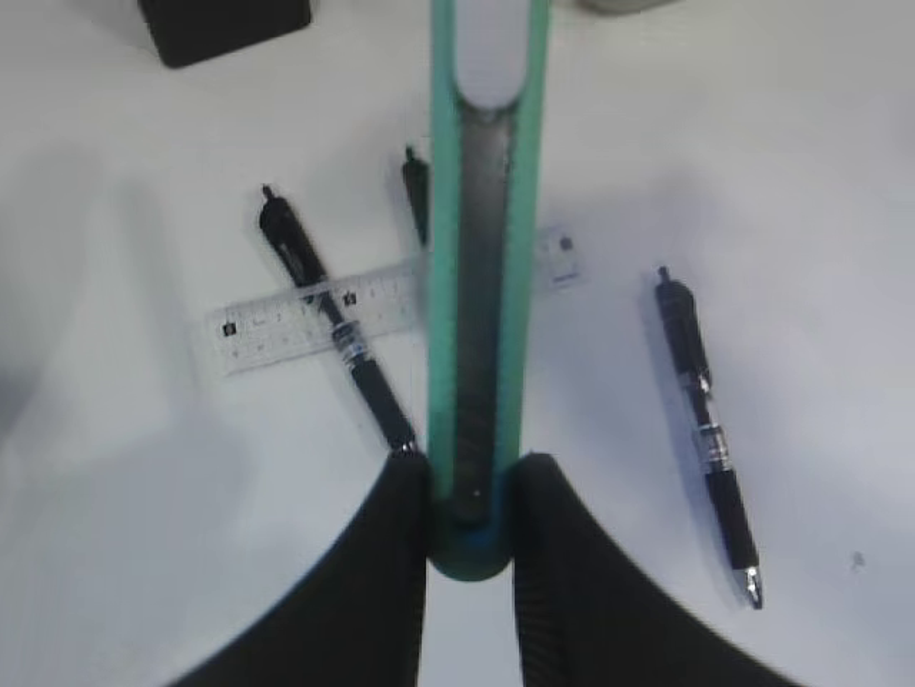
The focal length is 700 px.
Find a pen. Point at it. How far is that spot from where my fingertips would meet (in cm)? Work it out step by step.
Where the fingertips would meet: pixel (470, 505), depth ≈ 12.0 cm
Pen: pixel (675, 299), depth ≈ 31.5 cm
Ahead = object depth - fingertip depth = 31.5 - 12.0 = 19.5 cm
Right of the fingertips ≈ 9.5 cm
Down from the fingertips ≈ -4.1 cm
Distance = √(ahead² + right² + down²) = √(19.5² + 9.5² + (-4.1)²) = 22.1 cm
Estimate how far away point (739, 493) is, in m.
0.292
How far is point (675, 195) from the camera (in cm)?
34.5
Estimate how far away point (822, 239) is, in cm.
34.5
